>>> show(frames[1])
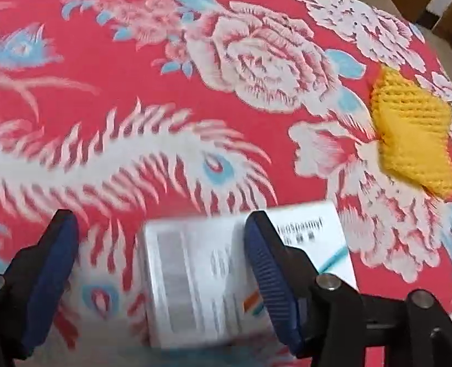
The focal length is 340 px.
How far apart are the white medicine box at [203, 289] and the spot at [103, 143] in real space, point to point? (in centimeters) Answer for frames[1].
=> 8.3
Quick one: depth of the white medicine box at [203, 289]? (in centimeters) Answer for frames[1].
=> 12.2
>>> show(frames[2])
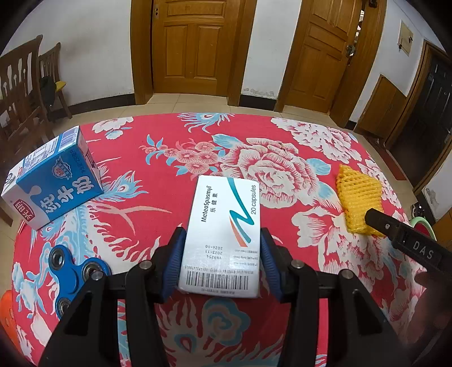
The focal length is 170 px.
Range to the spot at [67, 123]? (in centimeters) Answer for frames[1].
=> 15.0
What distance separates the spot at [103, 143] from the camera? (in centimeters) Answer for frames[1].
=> 15.2
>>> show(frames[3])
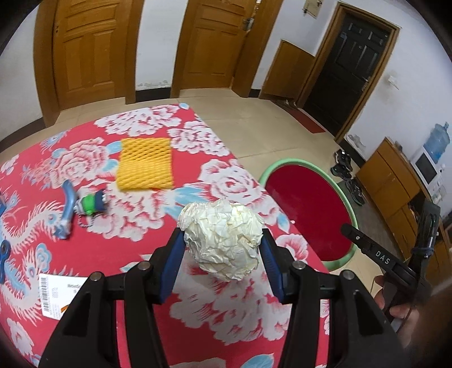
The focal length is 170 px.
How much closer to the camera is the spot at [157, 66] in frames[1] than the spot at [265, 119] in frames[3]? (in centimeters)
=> 151.1
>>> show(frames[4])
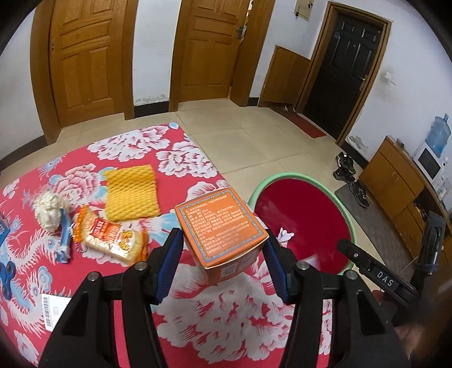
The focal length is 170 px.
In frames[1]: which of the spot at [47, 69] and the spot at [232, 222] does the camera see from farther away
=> spot at [47, 69]
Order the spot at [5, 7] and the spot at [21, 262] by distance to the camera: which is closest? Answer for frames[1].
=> spot at [21, 262]
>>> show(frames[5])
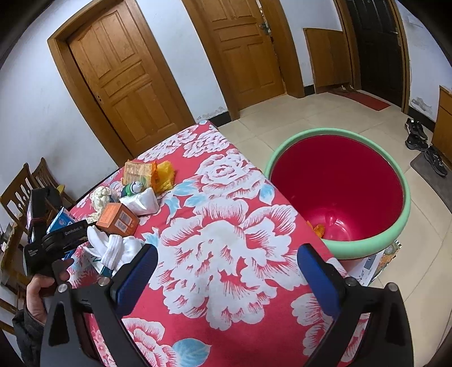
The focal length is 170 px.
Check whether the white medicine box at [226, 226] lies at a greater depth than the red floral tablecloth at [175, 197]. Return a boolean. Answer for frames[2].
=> False
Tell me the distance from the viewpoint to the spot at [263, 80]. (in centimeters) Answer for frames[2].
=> 130.9
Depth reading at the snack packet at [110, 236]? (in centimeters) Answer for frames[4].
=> 15.7
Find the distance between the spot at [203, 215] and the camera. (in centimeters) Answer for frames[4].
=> 10.7
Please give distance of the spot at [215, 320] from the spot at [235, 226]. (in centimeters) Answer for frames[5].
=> 10.0
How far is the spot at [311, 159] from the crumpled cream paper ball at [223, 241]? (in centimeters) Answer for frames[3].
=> 158.7
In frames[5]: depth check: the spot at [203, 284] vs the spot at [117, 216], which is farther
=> spot at [117, 216]
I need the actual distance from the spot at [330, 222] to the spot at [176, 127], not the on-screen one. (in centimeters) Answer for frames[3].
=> 41.7
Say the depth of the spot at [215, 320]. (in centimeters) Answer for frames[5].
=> 12.3
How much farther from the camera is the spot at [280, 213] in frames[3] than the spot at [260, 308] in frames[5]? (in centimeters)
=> 11.4
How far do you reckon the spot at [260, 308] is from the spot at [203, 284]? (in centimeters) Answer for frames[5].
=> 6.0
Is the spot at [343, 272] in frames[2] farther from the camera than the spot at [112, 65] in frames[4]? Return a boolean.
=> False
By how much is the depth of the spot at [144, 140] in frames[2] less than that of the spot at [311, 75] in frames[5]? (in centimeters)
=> 133.2
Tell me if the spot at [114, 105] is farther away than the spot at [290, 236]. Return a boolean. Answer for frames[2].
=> True
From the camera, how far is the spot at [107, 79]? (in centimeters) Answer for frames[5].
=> 119.4
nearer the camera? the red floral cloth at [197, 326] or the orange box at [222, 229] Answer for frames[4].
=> orange box
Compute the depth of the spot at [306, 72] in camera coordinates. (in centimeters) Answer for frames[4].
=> 190.7
